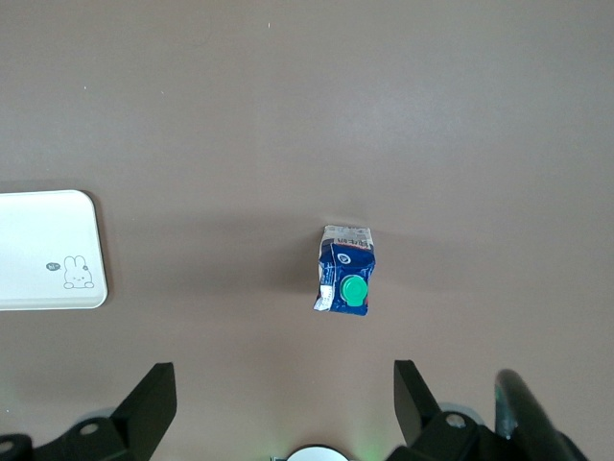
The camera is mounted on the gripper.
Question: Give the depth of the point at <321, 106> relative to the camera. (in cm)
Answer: About 59.3 cm.

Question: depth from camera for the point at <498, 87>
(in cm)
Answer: About 56.7 cm.

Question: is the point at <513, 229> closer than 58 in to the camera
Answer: Yes.

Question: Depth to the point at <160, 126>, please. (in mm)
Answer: About 620 mm.

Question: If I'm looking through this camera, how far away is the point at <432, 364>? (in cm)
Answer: About 66.2 cm.

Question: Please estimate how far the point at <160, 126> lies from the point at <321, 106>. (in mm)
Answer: About 272 mm.

